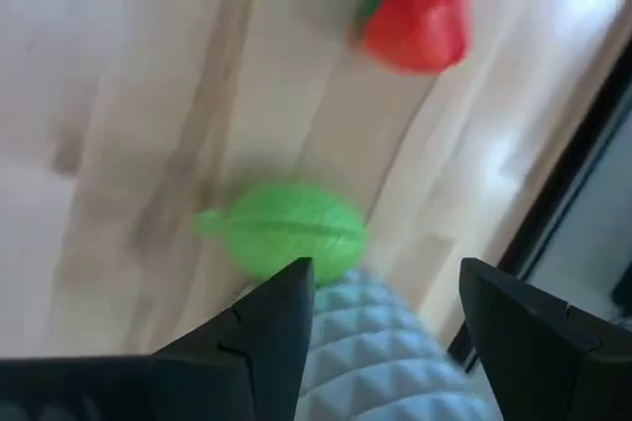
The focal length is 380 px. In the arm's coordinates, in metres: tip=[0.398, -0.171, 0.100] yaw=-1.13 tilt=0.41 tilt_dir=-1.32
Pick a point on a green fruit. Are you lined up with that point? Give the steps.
Green fruit: at (290, 221)
Spot straight below the gripper: (300, 163)
Error right in the image ≈ -0.016 m
Error up in the image ≈ -0.012 m
Image right, in the arm's axes = (cos(yaw), sin(yaw)) = (cos(-1.13), sin(-1.13)) = (0.427, -0.904)
Image up, in the arm's axes = (-sin(yaw), cos(yaw)) = (0.904, 0.427)
Move = error right × image right + error up × image up = -0.016 × (0.427, -0.904) + (-0.012) × (0.904, 0.427) = (-0.018, 0.009) m
New position = tip + move = (0.398, -0.171) + (-0.018, 0.009) = (0.380, -0.162) m
Distance to move = √((-0.018)² + 0.009²) = 0.02012 m
Lined up (within 0.02 m)? 0.02012 ≥ 0.02, so no
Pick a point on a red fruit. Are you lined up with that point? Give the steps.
Red fruit: at (416, 30)
Spot straight below the gripper: (300, 163)
Error right in the image ≈ 0.042 m
Error up in the image ≈ 0.064 m
Image right, in the arm's axes = (cos(yaw), sin(yaw)) = (cos(-1.13), sin(-1.13)) = (0.427, -0.904)
Image up, in the arm's axes = (-sin(yaw), cos(yaw)) = (0.904, 0.427)
Move = error right × image right + error up × image up = 0.042 × (0.427, -0.904) + 0.064 × (0.904, 0.427) = (0.076, -0.011) m
New position = tip + move = (0.398, -0.171) + (0.076, -0.011) = (0.474, -0.182) m
Distance to move = √(0.076² + (-0.011)²) = 0.077 m
Lined up (within 0.02 m)? 0.077 ≥ 0.02, so no
